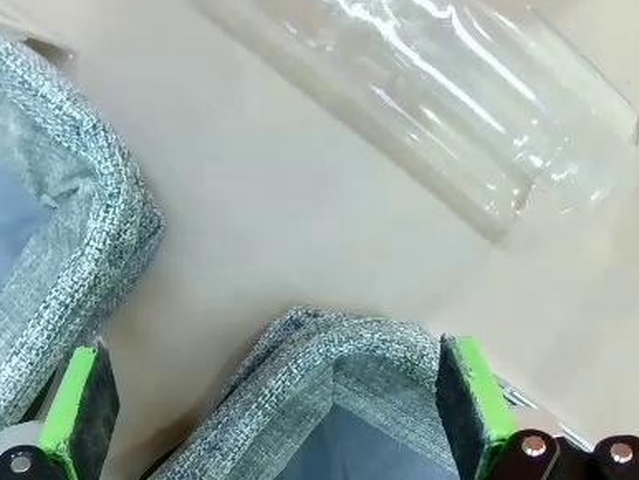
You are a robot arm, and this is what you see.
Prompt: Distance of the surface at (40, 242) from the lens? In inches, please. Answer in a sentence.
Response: The camera sees the surface at (40, 242) at a depth of 8.9 in.

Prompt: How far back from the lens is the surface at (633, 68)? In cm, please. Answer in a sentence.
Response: The camera sees the surface at (633, 68) at a depth of 32.2 cm.

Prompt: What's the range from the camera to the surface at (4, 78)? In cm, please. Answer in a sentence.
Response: From where the picture was taken, the surface at (4, 78) is about 14.7 cm away.

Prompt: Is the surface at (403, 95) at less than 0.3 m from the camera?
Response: yes

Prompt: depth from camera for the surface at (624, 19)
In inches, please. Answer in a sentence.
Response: The surface at (624, 19) sits 12.7 in from the camera.

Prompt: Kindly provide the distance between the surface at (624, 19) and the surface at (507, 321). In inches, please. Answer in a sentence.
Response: In the real scene, the surface at (624, 19) and the surface at (507, 321) are separated by 8.0 in, point to point.

